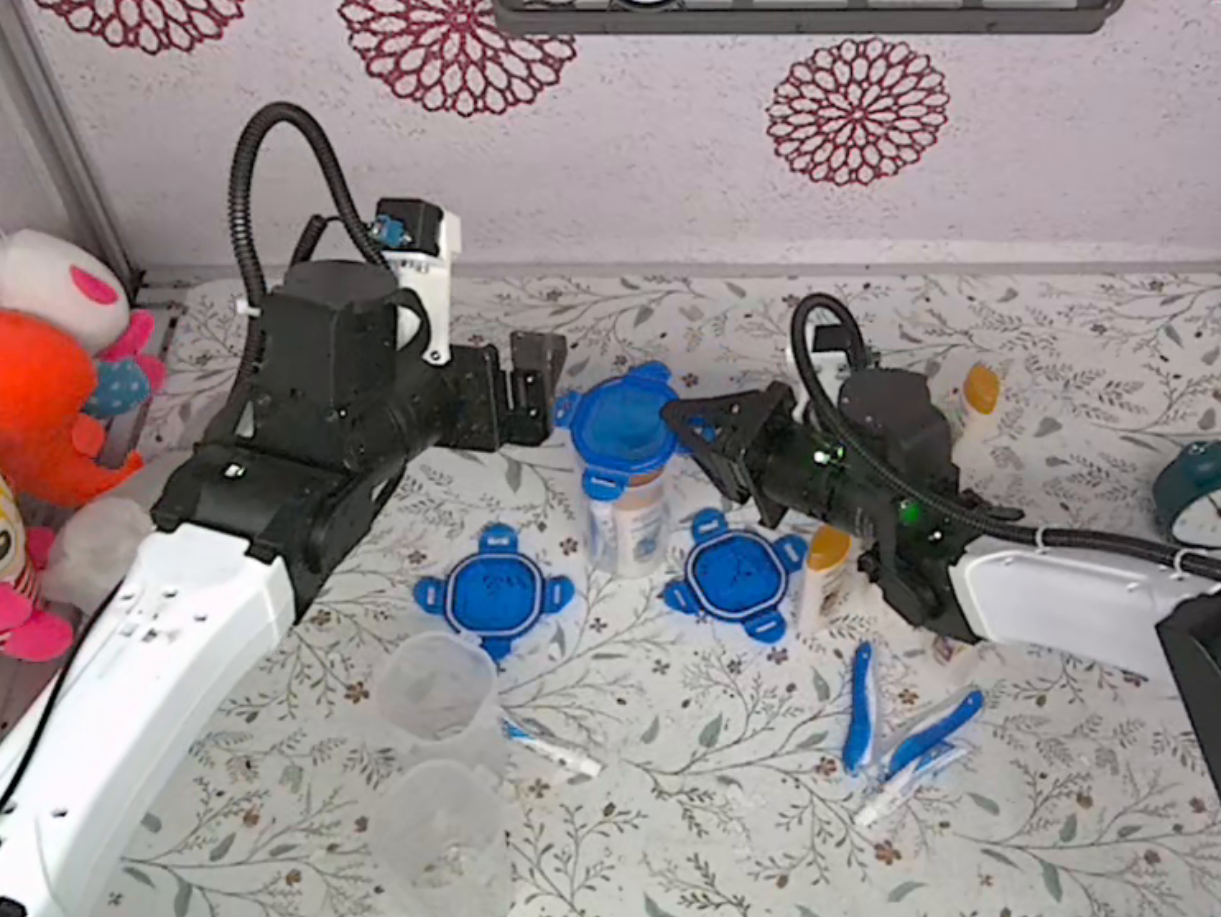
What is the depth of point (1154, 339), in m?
1.19
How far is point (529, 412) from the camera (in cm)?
72.1
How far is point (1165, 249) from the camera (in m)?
1.28
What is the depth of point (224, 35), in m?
1.07
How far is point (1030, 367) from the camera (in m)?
1.17
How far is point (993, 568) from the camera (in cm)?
68.3
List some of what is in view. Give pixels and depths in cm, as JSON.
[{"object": "teal alarm clock", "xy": [1218, 496], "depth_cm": 99.4}, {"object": "lower middle blue lid", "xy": [741, 577], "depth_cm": 102.0}, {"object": "left blue container lid", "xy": [499, 595], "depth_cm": 101.2}]
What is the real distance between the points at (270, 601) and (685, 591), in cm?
51.2
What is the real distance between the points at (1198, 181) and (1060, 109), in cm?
18.7
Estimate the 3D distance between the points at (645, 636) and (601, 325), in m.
0.34
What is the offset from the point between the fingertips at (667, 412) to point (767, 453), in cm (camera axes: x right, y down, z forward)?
6.6, 2.6, -7.9
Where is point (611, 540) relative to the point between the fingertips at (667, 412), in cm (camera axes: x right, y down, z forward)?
-4.3, 10.3, 6.9
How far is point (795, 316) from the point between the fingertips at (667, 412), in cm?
15.3
